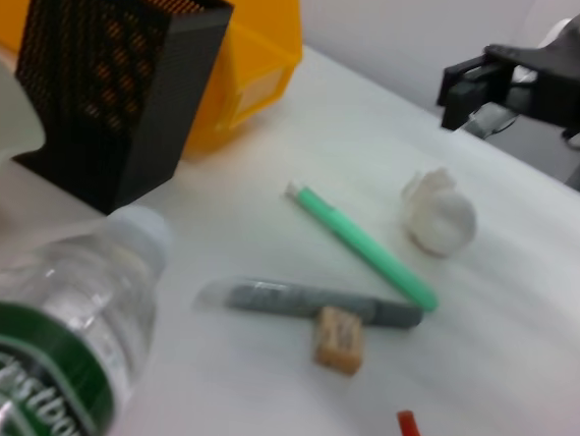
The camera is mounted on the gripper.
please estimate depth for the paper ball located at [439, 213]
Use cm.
43.2 cm
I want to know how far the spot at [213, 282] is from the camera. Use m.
0.317 m
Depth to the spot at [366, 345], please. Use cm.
32.6 cm
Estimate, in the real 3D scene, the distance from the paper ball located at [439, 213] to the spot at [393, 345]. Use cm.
12.9 cm
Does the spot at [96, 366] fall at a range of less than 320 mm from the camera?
yes
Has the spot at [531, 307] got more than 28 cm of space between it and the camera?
yes
